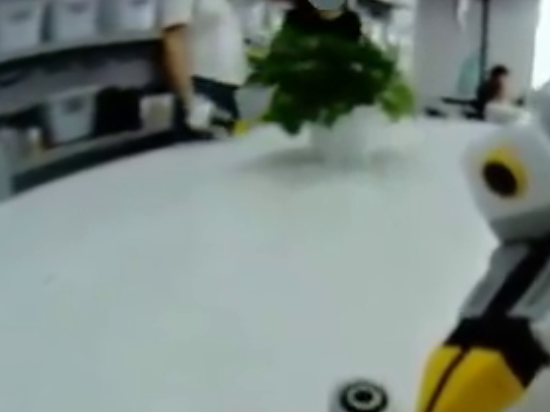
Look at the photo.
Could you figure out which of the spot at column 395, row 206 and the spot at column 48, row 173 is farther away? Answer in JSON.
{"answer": "spot at column 48, row 173"}
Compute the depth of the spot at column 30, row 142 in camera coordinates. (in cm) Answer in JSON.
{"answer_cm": 188.0}
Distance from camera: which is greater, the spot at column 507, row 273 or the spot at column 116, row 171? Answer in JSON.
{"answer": "spot at column 116, row 171"}
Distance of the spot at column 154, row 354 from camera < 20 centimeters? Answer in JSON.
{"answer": false}
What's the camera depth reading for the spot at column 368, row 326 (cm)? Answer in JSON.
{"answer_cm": 33.1}
